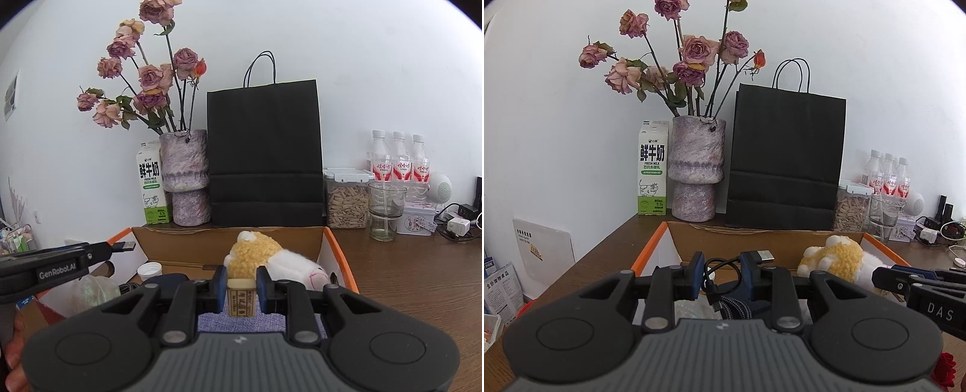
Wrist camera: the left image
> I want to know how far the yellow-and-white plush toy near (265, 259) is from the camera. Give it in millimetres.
about 226 millimetres
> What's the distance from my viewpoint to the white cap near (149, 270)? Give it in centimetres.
about 32.8 centimetres
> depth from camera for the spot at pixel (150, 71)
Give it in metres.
about 0.359 metres
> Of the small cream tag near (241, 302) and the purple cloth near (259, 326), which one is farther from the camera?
the purple cloth
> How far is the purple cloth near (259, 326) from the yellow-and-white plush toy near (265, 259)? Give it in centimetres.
about 7.2 centimetres
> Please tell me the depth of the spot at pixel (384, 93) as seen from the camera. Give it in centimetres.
about 42.8 centimetres
